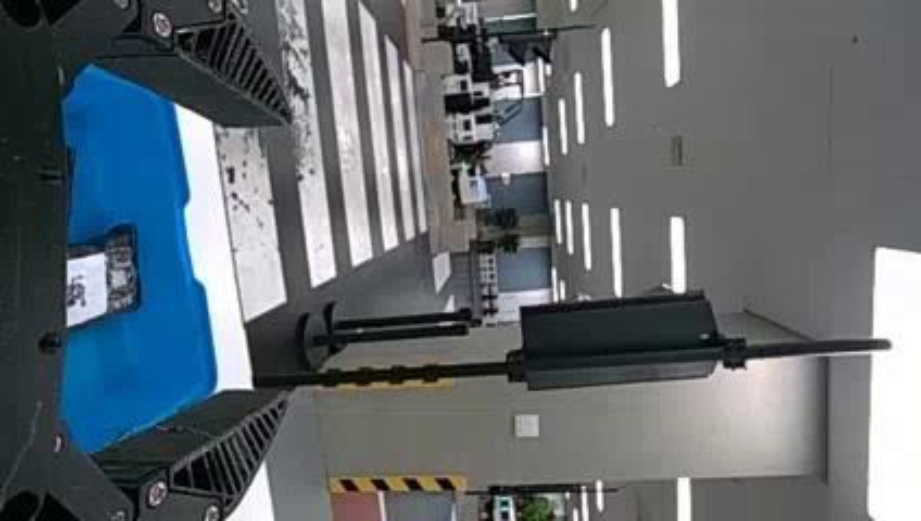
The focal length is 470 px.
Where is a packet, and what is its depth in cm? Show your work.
Pixel: (103, 278)
Edge pixels: (100, 240), (104, 318)
Apparent size = √((104 − 100)² + (318 − 240)²) = 78 px
Physical size ≈ 6.9 cm
Distance from the camera = focal length × physical size ÷ apparent size = 470 × 6.9 ÷ 78 = 41.6 cm
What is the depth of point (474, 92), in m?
9.854
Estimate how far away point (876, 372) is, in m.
2.010
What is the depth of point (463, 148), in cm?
1042.1
